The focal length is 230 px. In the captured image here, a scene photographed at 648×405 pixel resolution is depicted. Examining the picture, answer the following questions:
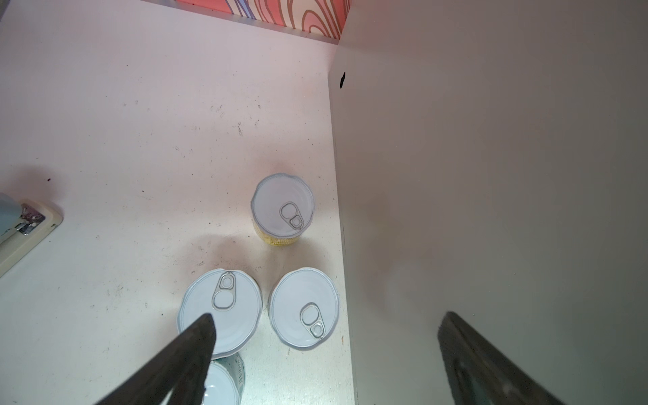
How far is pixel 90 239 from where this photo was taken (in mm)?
256

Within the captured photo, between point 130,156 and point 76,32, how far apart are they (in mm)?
202

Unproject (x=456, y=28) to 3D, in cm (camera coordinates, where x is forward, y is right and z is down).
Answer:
(14.1, 8.1, -9.9)

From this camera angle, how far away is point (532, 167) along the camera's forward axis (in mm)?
100

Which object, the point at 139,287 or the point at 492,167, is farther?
the point at 139,287

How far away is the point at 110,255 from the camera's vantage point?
0.256m

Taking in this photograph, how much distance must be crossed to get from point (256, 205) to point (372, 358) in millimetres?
197

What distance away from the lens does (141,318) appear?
0.247 meters

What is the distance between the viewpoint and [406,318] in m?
0.185

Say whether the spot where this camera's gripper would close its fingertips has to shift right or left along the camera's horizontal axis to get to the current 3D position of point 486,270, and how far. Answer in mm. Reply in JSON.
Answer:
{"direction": "right", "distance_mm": 85}

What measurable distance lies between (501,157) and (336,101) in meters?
0.295

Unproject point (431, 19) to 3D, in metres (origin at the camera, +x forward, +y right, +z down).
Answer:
(0.162, 0.075, -0.120)

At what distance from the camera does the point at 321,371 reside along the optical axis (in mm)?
276

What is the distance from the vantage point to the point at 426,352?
6.38 inches

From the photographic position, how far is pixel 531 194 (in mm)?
100

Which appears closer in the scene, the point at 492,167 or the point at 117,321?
the point at 492,167

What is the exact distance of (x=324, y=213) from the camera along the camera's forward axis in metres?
0.339

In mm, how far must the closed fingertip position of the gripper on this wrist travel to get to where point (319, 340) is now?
161

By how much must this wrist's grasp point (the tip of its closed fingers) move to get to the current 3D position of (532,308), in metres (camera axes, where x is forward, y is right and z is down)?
(0.005, 0.091, -0.006)

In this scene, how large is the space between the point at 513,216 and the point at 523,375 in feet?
0.220

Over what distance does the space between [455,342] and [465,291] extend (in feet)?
0.191

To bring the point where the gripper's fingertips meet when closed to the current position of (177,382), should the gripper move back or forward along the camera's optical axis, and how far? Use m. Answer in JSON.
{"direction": "back", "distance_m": 0.022}

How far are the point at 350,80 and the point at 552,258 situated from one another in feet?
0.932

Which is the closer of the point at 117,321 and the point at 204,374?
the point at 204,374

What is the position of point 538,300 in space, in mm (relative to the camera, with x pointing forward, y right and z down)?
(97, 90, 41)

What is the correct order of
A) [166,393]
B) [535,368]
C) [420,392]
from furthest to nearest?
[420,392]
[535,368]
[166,393]

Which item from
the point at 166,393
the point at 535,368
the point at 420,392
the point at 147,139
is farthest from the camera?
the point at 147,139
